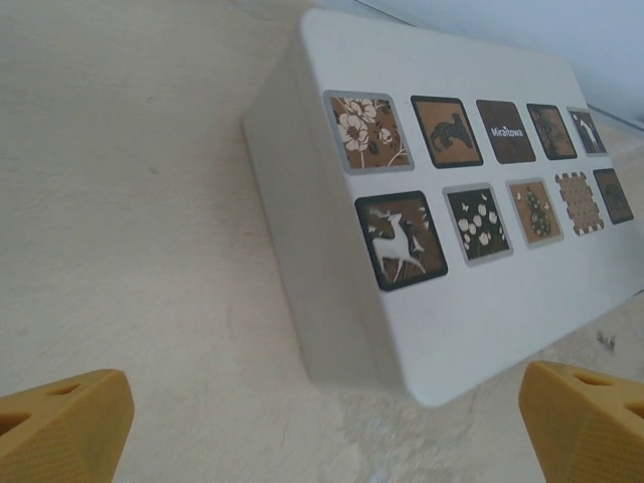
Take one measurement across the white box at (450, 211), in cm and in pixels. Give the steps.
Physical size: about 17.5 cm
Edge pixels: (403, 27), (493, 375)
Apparent size = sqrt((493 - 403)^2 + (375 - 27)^2) = 359 px
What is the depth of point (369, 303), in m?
0.156
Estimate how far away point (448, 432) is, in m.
0.252
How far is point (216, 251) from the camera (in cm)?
21.2
